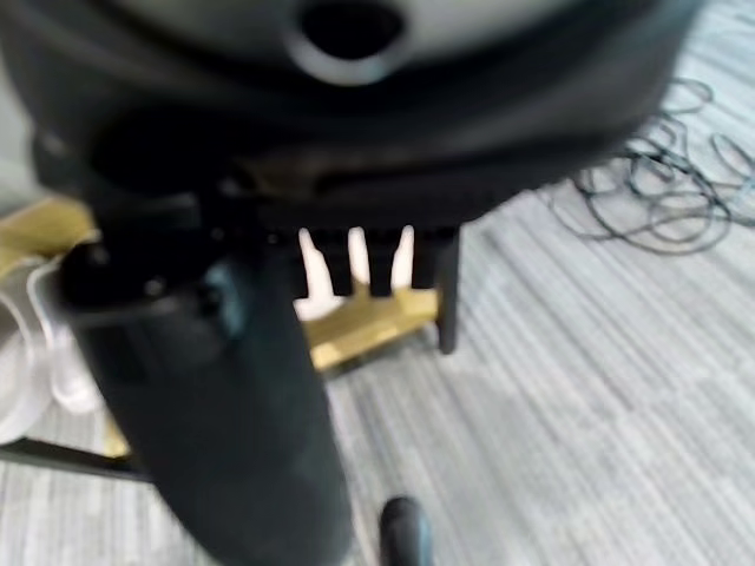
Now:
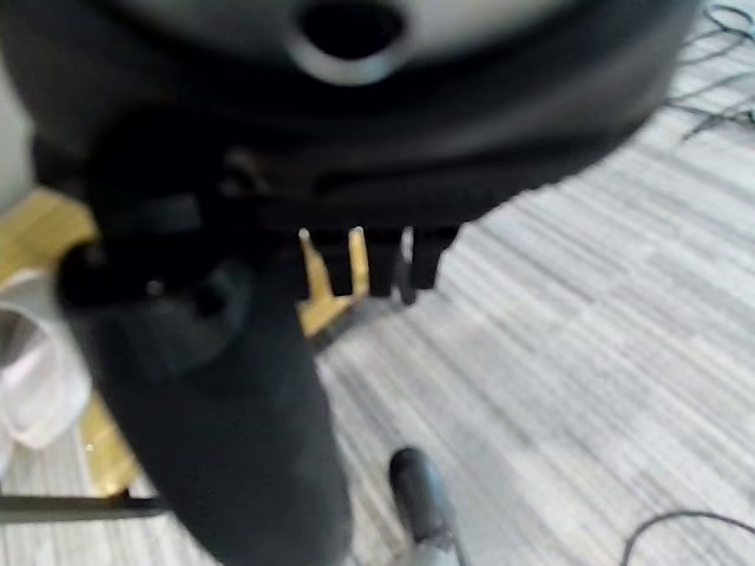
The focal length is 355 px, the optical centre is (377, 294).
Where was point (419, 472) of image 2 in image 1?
[411, 526]
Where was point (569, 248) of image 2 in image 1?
[620, 345]
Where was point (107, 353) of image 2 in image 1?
on the gripper
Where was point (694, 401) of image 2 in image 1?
[704, 541]
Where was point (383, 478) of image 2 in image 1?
[375, 519]
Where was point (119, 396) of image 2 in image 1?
on the gripper
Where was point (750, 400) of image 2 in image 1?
out of view
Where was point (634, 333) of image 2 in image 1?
[663, 453]
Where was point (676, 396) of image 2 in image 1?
[688, 531]
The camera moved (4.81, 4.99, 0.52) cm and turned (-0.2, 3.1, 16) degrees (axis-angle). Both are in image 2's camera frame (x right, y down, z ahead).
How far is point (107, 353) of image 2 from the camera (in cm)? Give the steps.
Match in image 1: it moves with the camera, so can't triangulate
Depth: about 5.9 cm
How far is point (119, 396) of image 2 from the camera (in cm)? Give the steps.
Match in image 1: it moves with the camera, so can't triangulate
Depth: about 6.5 cm
